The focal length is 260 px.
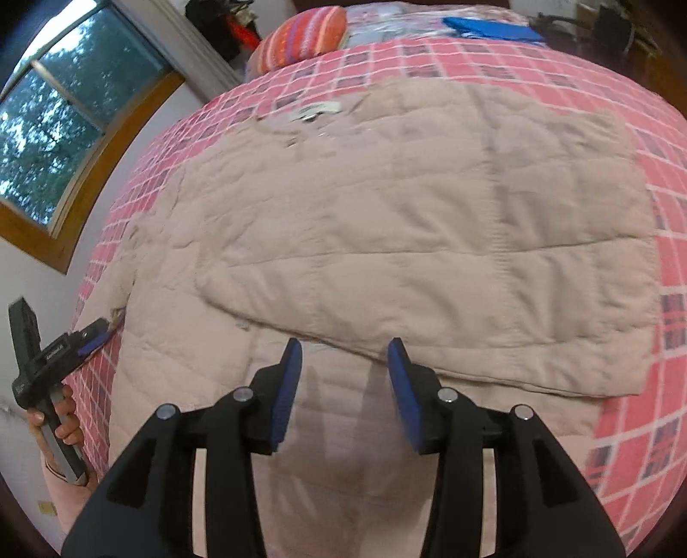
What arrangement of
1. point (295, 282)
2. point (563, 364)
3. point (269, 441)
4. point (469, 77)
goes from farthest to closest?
point (469, 77) → point (295, 282) → point (563, 364) → point (269, 441)

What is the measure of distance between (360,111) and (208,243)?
20.1 cm

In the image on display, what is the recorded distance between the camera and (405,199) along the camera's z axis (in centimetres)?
15.1

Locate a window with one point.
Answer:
[64, 120]

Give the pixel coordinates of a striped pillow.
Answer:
[305,36]

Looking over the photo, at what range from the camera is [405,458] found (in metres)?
0.118

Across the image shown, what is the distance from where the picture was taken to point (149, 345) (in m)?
0.217

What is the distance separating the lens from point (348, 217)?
159mm

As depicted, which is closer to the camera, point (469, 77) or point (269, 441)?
point (269, 441)

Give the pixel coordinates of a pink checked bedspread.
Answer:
(472,59)

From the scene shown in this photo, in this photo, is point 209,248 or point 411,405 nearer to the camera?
point 411,405

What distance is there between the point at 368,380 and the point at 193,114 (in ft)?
2.621

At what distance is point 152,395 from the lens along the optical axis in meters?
0.194

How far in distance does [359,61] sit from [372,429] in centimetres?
48.8

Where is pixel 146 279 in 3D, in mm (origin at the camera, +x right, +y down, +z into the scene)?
(-244, -4, 255)

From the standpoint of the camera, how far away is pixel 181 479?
0.157 feet

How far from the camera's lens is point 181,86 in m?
1.180

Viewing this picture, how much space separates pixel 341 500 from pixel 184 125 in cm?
81.1

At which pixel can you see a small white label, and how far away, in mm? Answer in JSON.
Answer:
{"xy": [315, 111], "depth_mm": 257}

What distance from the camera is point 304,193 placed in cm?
18.1

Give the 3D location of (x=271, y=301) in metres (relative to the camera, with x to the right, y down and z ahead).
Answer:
(-0.048, 0.012, 0.164)
